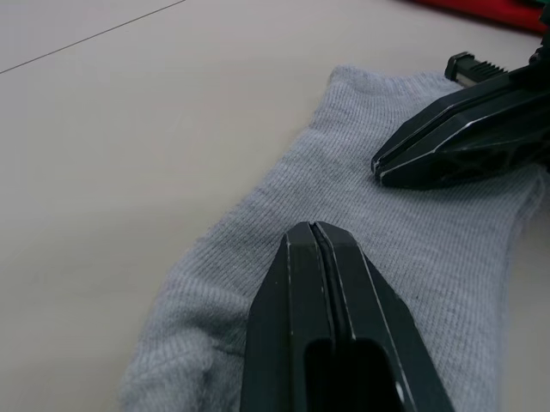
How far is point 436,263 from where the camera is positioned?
0.314 ft

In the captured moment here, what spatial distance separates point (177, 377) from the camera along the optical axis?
0.065 metres

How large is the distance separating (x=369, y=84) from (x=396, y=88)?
0.012m

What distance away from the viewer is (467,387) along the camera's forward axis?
0.227ft

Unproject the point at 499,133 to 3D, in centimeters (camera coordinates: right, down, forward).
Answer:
(7.5, -2.4, 11.1)

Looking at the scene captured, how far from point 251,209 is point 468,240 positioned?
0.067 metres

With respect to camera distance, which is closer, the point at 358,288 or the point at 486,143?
the point at 358,288

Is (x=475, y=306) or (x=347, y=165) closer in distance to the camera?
(x=475, y=306)

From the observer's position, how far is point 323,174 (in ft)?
0.372

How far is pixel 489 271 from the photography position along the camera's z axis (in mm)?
94

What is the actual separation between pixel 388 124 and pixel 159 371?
0.382 feet

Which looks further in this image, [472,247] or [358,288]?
[472,247]

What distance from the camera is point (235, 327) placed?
7.5 centimetres

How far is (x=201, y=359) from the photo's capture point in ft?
0.225

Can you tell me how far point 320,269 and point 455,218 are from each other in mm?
64

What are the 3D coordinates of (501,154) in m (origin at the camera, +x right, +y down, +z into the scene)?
(0.075, -0.017, 0.111)

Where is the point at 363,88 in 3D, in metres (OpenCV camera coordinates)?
(0.039, -0.051, 0.148)

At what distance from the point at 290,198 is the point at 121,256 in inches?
2.09

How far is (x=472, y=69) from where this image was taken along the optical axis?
0.164 meters

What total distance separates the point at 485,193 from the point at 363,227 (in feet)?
0.163

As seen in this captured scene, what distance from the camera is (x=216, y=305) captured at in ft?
0.256
